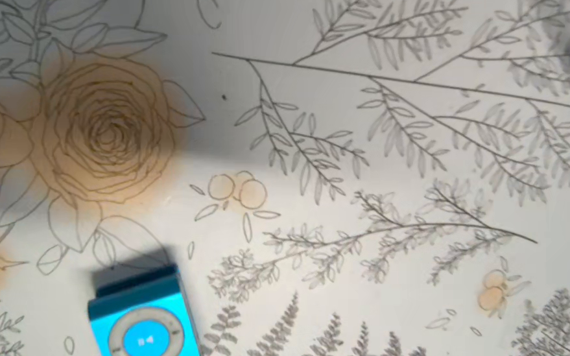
### Depth of the point at (531, 58) from the viewer? I need it in cm. A rough figure will do.
15 cm.

### Can you estimate how far the point at (334, 355) is from the point at (279, 169)? I need it in cm. A rough figure will do.
7 cm.

### The point at (264, 261) is less than 8 cm from camera, true?
No.

### Is the point at (16, 292) less than 5 cm from the camera?
No.

### Which is closer to where the photo was taken from, the point at (279, 169) or the point at (497, 135)?
The point at (279, 169).

### Need depth of the point at (318, 72) from the camera. I need it in cm. A rough figure will do.
13 cm.

### How much distance separates the camera from the point at (334, 355)? I need it in cm. A rough figure will do.
17 cm.

